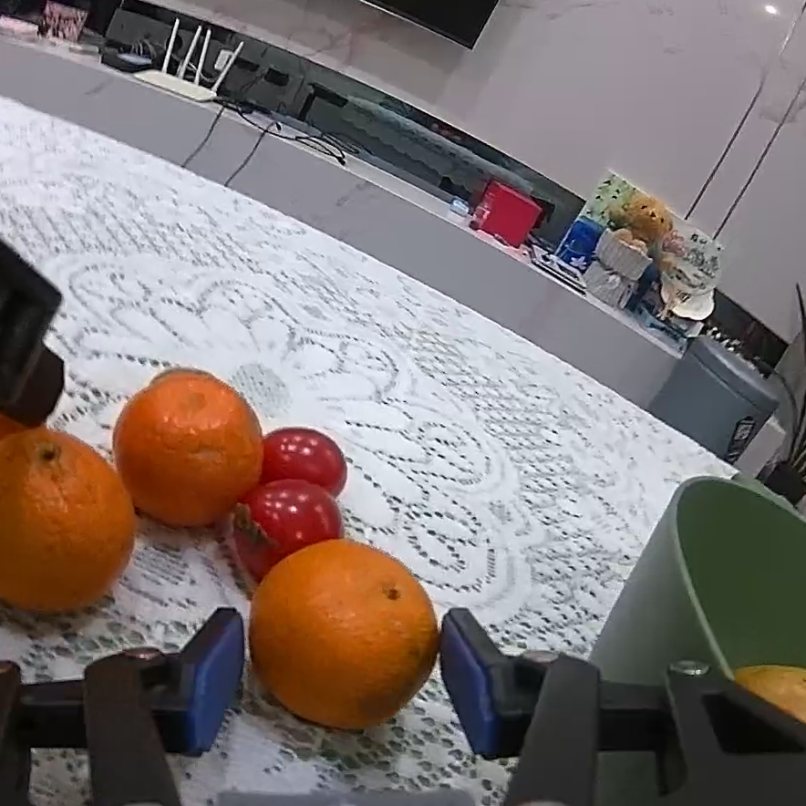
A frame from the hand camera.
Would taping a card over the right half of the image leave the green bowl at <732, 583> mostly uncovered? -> No.
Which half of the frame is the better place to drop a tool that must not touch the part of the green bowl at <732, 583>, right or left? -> Left.
